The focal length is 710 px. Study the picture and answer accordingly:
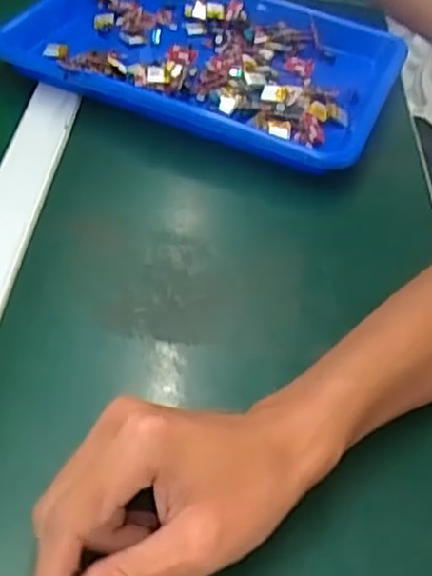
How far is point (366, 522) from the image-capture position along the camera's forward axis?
0.370m

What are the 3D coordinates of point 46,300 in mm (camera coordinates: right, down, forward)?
(-105, 8, 430)

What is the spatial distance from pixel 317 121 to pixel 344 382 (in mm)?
305

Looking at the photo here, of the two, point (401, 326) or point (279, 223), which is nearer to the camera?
point (401, 326)

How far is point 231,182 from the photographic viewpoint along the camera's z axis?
22.62 inches

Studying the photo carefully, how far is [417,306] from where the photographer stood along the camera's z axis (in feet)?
1.381

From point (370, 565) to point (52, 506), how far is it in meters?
0.161

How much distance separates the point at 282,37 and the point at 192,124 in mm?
189

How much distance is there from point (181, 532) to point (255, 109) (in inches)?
15.46

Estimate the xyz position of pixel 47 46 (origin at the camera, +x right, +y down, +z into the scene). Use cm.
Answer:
(-15.3, -22.0, 62.9)

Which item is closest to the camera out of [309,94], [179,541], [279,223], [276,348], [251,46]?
[179,541]

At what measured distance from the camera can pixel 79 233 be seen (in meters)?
0.479

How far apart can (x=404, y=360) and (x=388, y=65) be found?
1.236ft

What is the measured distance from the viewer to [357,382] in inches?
14.32

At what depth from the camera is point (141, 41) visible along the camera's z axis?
0.670 m

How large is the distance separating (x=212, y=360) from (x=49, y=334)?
0.099m

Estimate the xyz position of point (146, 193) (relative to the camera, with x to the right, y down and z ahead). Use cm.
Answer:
(-5.4, -7.2, 53.7)

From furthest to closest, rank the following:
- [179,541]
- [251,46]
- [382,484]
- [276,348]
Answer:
[251,46]
[276,348]
[382,484]
[179,541]

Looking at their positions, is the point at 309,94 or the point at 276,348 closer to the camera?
the point at 276,348

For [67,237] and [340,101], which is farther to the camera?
[340,101]

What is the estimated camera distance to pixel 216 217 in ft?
1.757

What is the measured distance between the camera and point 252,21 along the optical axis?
71.3 centimetres

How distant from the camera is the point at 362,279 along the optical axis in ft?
1.879
